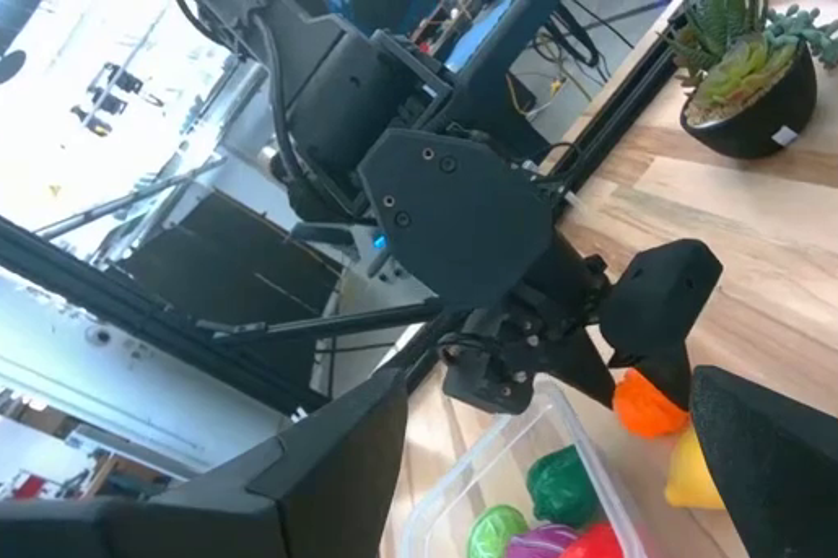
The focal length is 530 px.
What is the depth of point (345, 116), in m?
0.257
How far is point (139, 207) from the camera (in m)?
3.965
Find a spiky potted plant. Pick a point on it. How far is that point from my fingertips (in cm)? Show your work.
Where the fingertips would meet: at (551, 387), depth ≈ 10.9 cm
Spiky potted plant: at (749, 108), depth ≈ 38.2 cm
Ahead = object depth − fingertip depth = 38.2 − 10.9 = 27.3 cm
Right of the fingertips ≈ 17.1 cm
Down from the fingertips ≈ -15.6 cm
Distance = √(ahead² + right² + down²) = √(27.3² + 17.1² + (-15.6)²) = 35.8 cm
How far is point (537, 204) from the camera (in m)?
0.201
